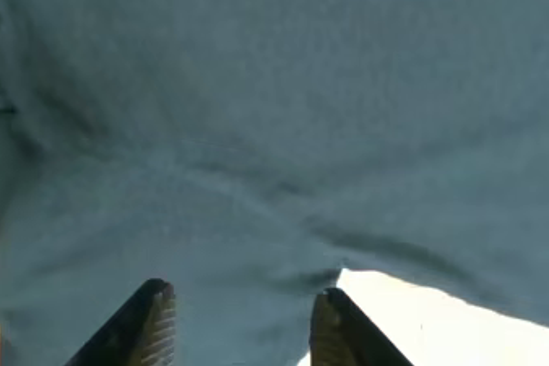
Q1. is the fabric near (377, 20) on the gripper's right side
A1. Yes

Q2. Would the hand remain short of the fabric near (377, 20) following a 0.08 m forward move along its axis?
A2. Yes

